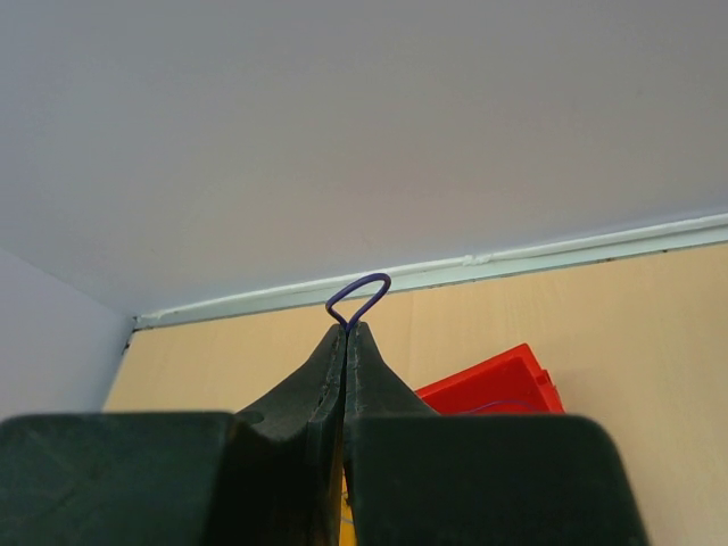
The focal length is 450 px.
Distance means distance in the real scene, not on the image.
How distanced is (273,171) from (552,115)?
25.8 centimetres

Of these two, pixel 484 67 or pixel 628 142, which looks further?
pixel 628 142

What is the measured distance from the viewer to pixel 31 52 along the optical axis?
0.357 metres

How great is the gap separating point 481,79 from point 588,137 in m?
0.110

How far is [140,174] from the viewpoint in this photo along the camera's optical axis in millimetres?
468

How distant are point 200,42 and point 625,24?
0.301m

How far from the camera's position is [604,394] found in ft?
1.280

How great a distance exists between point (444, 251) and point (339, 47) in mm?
271

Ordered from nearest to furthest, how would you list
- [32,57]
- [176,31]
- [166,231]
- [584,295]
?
[176,31]
[32,57]
[584,295]
[166,231]

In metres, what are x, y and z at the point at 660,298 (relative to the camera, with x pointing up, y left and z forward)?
(-0.021, -0.273, 0.412)

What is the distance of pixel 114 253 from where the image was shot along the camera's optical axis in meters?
0.608

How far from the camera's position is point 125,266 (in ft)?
2.088

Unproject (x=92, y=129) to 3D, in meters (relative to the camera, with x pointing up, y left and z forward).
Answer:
(0.139, 0.258, 0.419)

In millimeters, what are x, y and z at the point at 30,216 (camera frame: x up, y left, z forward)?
(74, 417, 551)

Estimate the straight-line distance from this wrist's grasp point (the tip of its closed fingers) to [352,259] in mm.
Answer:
420

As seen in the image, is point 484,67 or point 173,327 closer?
point 484,67

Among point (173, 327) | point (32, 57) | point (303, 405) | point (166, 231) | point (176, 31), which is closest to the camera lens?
point (303, 405)

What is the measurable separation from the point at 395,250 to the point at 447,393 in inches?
8.27

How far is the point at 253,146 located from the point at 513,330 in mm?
315

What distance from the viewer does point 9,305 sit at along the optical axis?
2.090ft

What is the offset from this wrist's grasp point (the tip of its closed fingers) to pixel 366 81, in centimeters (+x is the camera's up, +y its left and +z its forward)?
(17.2, -0.6, 20.2)

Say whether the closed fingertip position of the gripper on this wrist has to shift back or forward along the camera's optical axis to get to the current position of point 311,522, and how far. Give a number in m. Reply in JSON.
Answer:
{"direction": "back", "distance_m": 0.086}

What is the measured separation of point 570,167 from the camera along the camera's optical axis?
0.404 metres

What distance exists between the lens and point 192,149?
0.430 m

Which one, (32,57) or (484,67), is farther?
(32,57)

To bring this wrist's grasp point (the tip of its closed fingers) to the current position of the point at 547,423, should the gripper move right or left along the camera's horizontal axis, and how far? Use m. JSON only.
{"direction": "right", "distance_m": 0.019}

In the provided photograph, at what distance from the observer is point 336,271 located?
59.5 cm
